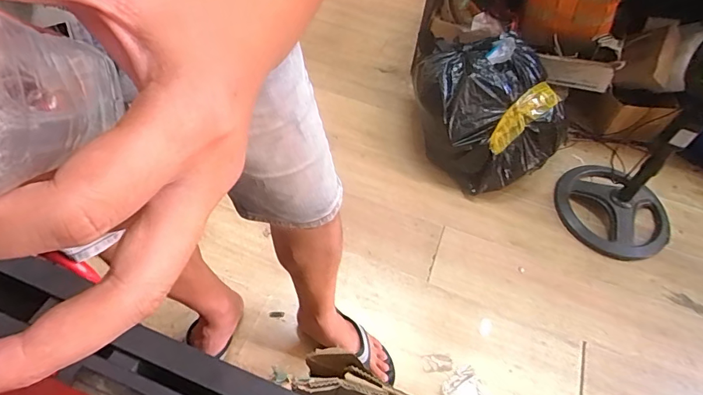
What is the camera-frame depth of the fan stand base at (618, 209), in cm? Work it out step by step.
Edges: (556, 182), (666, 244)
Physical size across the line of sight ~ 36.8 cm
Size in the image = sqrt((666 - 556)**2 + (244 - 182)**2) = 126 px
Focal length ~ 450 px
Depth = focal length * physical size / size in the image = 450 * 36.8 / 126 = 131.4 cm
